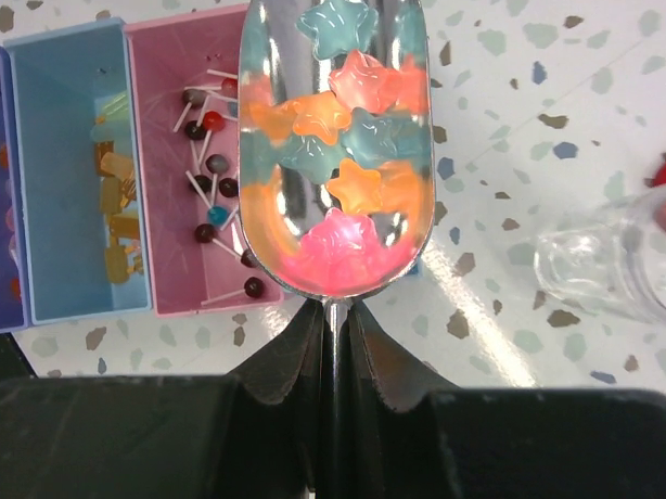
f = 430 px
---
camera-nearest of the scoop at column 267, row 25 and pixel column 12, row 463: pixel column 12, row 463
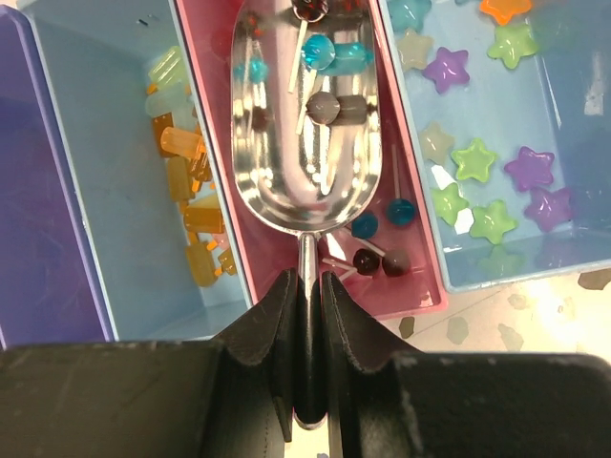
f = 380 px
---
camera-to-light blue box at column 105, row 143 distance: 0.19 metres
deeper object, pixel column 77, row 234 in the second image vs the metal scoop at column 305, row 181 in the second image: pixel column 77, row 234 in the second image
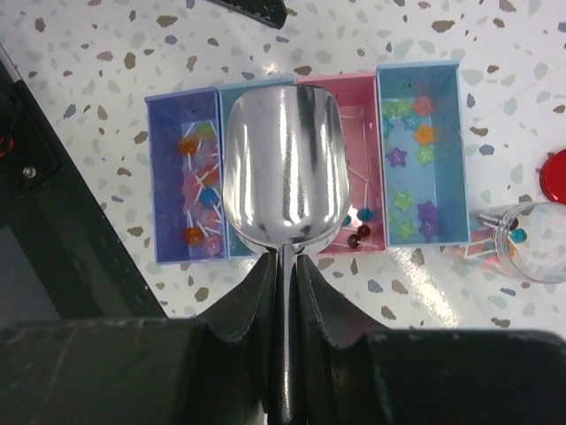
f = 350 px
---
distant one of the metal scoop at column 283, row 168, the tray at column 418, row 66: the tray
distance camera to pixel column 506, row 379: 0.03 metres
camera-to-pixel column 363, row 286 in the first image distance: 0.12 metres
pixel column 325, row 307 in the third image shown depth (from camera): 0.09 metres
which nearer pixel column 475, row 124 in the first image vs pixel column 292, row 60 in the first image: pixel column 292, row 60 in the first image
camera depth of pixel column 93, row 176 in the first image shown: 0.31 metres
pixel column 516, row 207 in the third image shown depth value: 0.27 metres
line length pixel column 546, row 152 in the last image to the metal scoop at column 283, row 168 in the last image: 0.37 metres
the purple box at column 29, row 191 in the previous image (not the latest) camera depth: 0.22 metres
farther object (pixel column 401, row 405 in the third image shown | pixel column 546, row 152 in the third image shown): pixel column 546, row 152 in the third image shown
